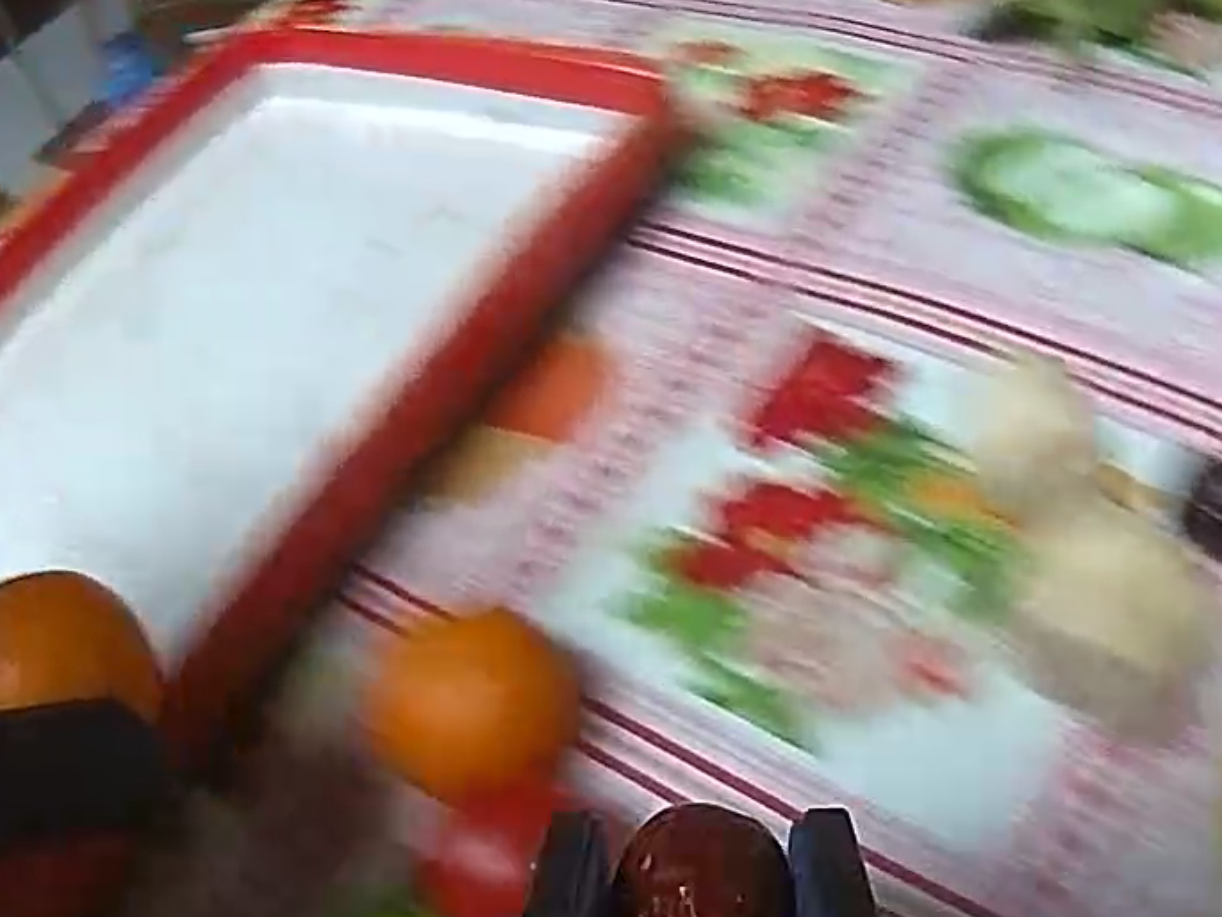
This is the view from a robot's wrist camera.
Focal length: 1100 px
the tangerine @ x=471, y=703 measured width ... 3.8 cm
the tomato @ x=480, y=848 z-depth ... 16.3 cm
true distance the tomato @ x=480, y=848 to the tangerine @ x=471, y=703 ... 2.6 cm
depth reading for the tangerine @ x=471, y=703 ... 17.8 cm
